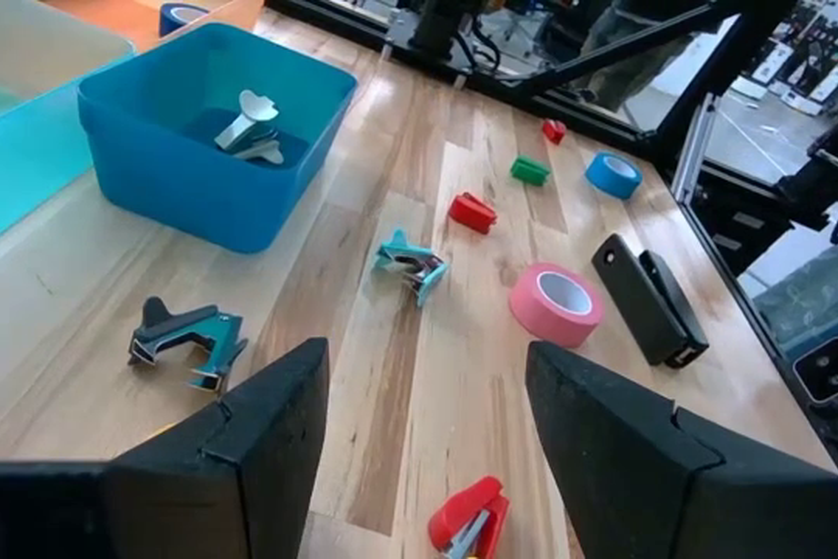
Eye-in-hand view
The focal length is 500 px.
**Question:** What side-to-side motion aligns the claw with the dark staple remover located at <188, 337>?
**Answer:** Should be 0.104 m to the left.

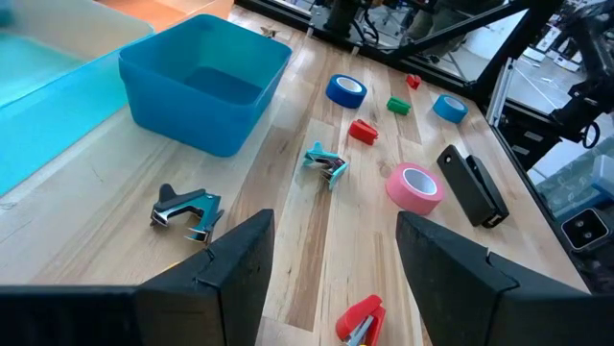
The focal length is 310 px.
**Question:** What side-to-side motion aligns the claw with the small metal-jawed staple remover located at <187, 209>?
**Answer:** Should be 0.104 m to the left.

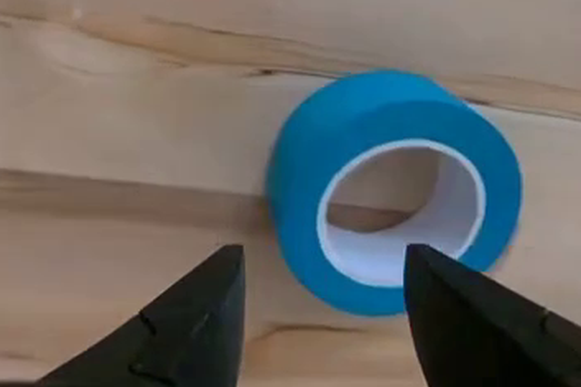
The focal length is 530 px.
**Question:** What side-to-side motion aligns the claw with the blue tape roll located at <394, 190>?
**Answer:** Should be 0.022 m to the right.

